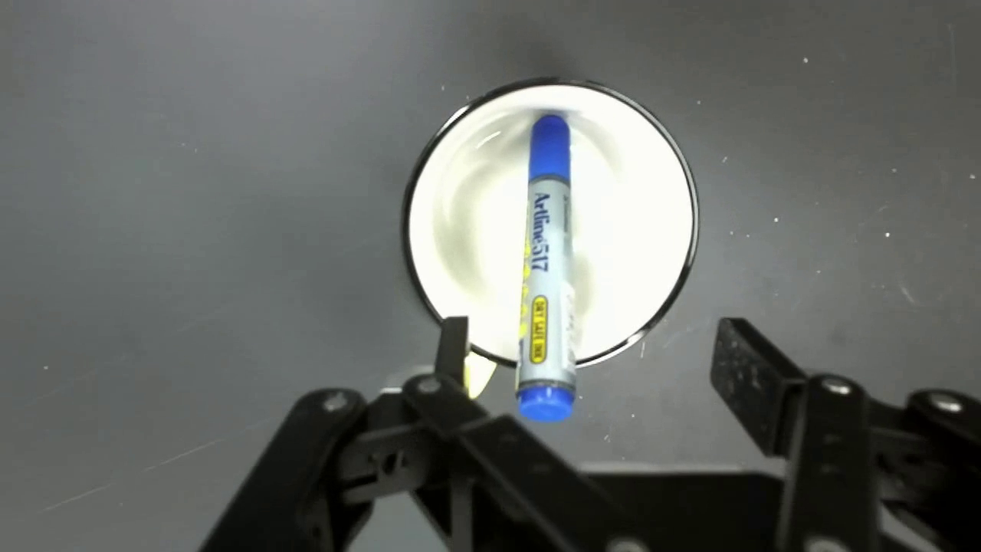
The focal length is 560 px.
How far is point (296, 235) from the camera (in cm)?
26.4
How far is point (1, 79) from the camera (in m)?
0.242
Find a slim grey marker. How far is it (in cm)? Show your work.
Pixel: (549, 264)
Endpoints: (524, 267), (571, 268)
Size in the image = √((571 − 524)² + (268 − 267)²) = 47 px
Physical size ≈ 1.5 cm
Depth = focal length × physical size / size in the image = 560 × 1.5 / 47 = 17.9 cm
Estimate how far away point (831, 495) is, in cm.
8.0
